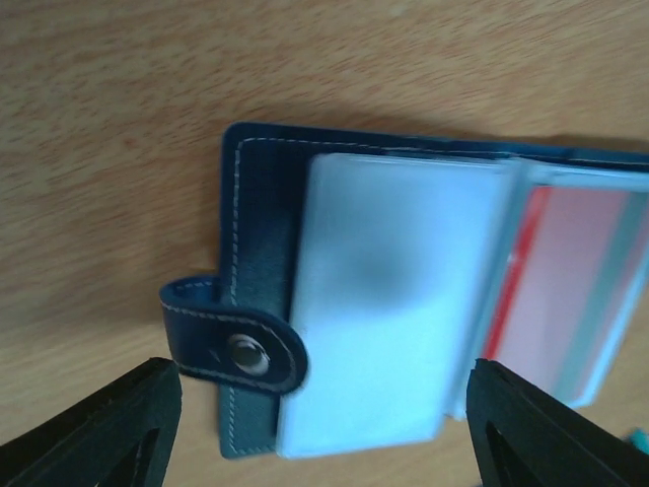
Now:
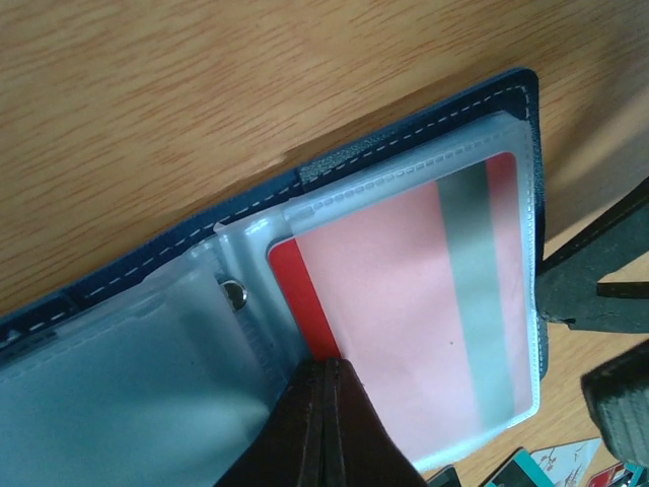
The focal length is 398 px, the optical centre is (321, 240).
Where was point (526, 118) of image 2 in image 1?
out of view
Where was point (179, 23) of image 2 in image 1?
[545, 115]
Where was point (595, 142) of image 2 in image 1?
out of view
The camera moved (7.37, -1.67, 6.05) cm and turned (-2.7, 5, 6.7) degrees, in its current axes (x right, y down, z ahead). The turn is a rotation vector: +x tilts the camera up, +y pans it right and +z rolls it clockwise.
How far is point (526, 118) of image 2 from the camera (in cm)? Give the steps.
Same point in image 1: out of view, so can't triangulate
Depth ≈ 9.1 cm
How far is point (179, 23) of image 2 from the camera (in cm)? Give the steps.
Same point in image 1: (545, 115)
Lens distortion: small
Without the rotation = (545, 115) rotated by (2.7, -5, -6.7) degrees = (488, 77)
Parallax in x = 488 - 179 = 309 px
Pixels from centre = 488 - 321 = 167 px
Depth = (focal length * move right - pixels from centre * move ahead) / parallax = (398 * 7.37 - 167 * 6.05) / 309 = (2933.26 - 1010.35) / 309 = 1922.91 / 309 = 6.2 cm
